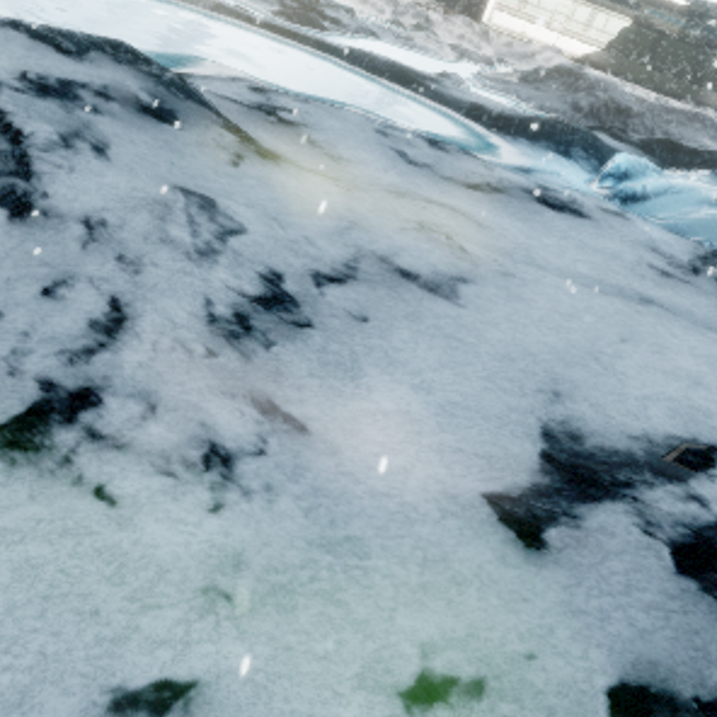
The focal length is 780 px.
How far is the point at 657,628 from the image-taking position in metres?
4.04

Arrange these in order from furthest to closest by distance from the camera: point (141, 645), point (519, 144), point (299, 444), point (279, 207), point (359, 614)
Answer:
point (519, 144)
point (279, 207)
point (299, 444)
point (359, 614)
point (141, 645)

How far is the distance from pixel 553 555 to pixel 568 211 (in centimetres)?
859

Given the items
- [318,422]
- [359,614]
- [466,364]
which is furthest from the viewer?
[466,364]

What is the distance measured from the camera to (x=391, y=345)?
618cm

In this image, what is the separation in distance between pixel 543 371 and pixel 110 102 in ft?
16.9

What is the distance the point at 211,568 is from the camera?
350 cm

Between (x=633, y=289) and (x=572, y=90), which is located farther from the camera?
(x=572, y=90)

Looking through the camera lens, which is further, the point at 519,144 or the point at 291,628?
the point at 519,144

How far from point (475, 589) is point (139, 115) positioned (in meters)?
6.23

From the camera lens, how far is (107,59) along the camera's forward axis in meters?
8.69

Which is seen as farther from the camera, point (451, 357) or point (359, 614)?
point (451, 357)

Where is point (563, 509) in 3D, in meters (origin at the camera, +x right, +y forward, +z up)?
(1.23, 4.79, -0.89)

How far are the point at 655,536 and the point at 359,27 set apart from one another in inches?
989

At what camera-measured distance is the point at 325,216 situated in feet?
25.9

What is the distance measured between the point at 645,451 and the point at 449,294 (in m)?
2.40

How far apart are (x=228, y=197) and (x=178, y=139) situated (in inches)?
50.6

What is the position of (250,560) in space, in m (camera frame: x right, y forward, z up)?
(-0.49, 3.62, -0.91)

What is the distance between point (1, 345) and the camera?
14.2ft

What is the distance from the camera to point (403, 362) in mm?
6037

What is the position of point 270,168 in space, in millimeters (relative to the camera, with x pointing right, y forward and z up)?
(-1015, 8678, 2195)

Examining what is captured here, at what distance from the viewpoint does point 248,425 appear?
444 cm

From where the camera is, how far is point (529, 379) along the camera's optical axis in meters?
6.53
